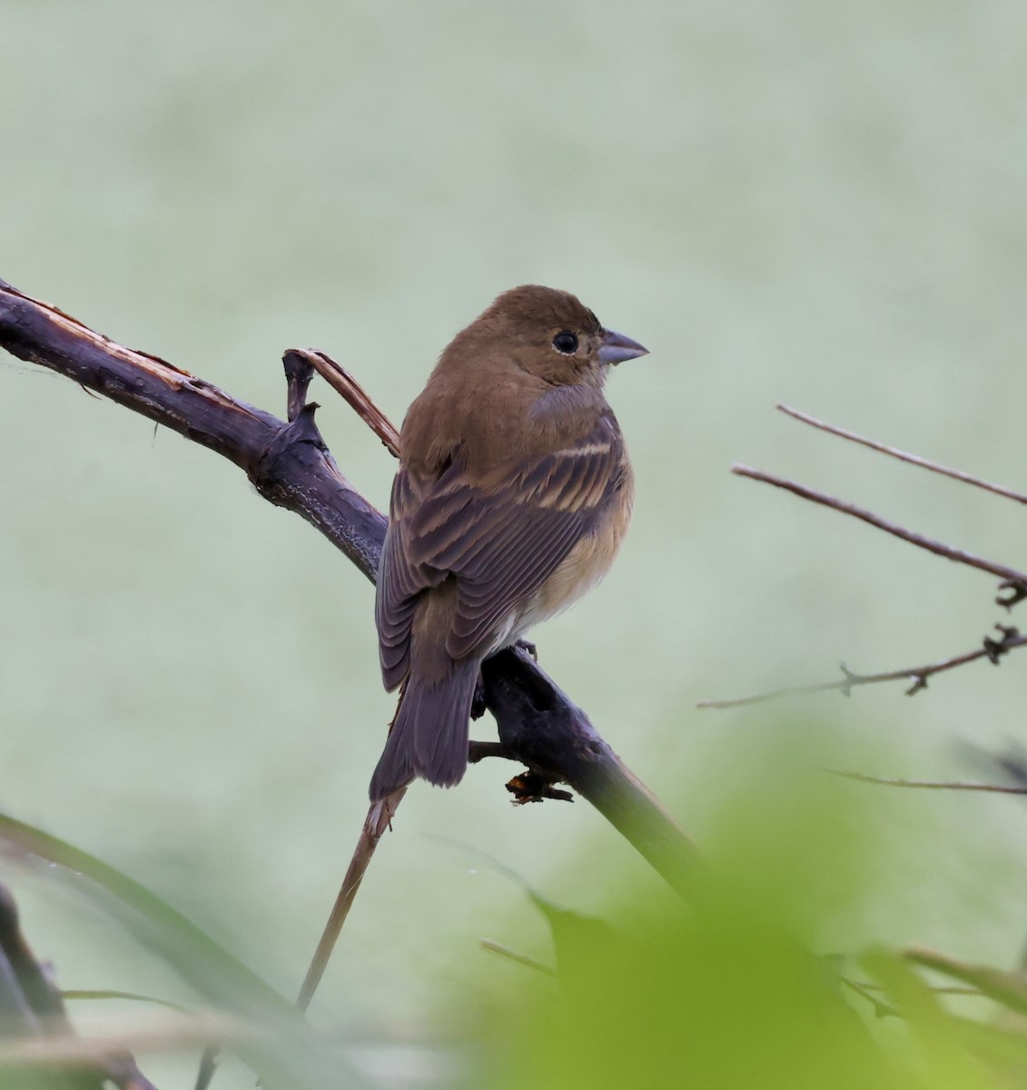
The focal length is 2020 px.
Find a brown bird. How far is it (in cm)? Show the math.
Location: (493, 511)
Opposite edges: (380, 799), (567, 293)
Size in the image = sqrt((567 - 380)^2 + (799 - 293)^2) = 539 px
Real size ≈ 11.7 cm
Depth = focal length * real size / size in the image = 2020 * 11.7 / 539 = 43.8 cm
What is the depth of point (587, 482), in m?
0.46
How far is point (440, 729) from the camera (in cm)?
36.9
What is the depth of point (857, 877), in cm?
17.3
